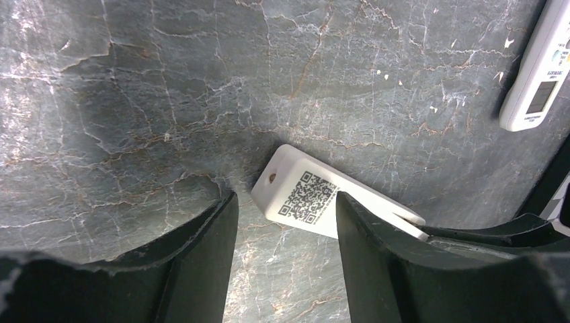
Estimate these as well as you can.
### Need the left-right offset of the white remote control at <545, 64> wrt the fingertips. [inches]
right by 7.3 inches

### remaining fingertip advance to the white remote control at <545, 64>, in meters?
0.103 meters

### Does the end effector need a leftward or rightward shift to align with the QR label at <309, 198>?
right

